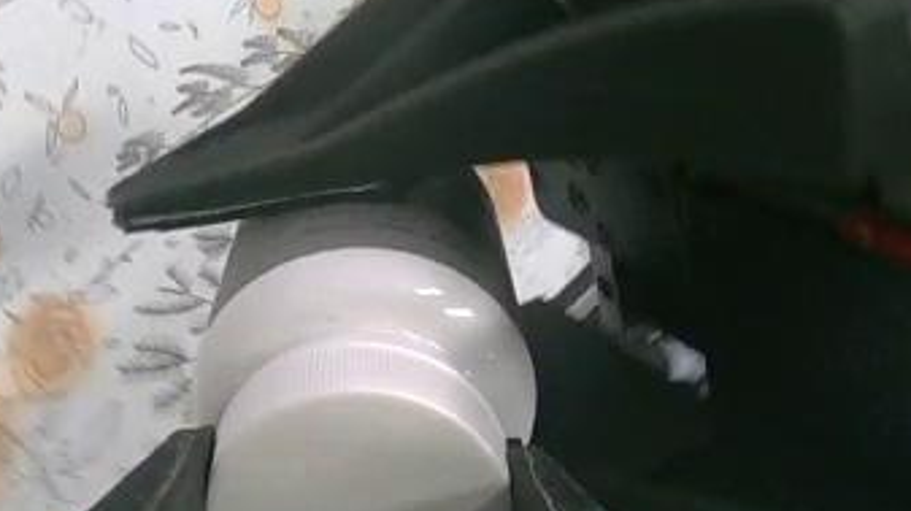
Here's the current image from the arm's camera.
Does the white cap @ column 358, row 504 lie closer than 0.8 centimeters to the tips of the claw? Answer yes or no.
No
